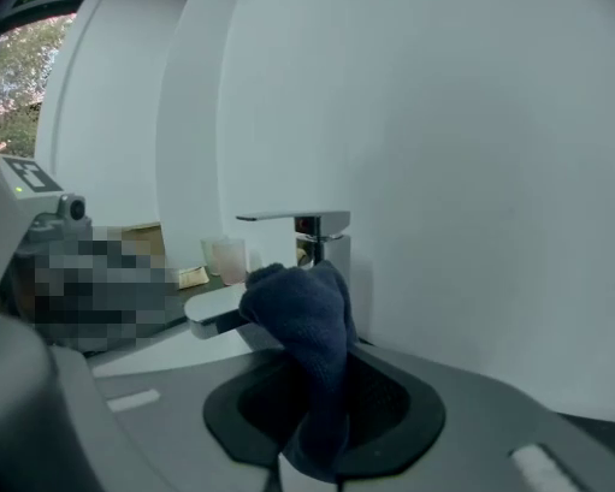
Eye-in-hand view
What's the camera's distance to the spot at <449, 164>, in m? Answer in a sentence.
From the lens, the spot at <449, 164> is about 0.127 meters away.
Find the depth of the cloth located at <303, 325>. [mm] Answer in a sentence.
Looking through the camera, the cloth located at <303, 325> is about 76 millimeters away.
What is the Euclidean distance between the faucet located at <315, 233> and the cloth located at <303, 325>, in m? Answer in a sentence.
Measured in 3D, the distance from the faucet located at <315, 233> to the cloth located at <303, 325> is 0.090 meters.
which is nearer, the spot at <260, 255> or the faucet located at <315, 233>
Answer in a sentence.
Between the spot at <260, 255> and the faucet located at <315, 233>, the lens is nearest to the faucet located at <315, 233>.
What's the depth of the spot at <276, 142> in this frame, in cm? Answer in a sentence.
The z-distance from the camera to the spot at <276, 142> is 31.0 centimeters.
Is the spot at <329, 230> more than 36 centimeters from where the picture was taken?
no
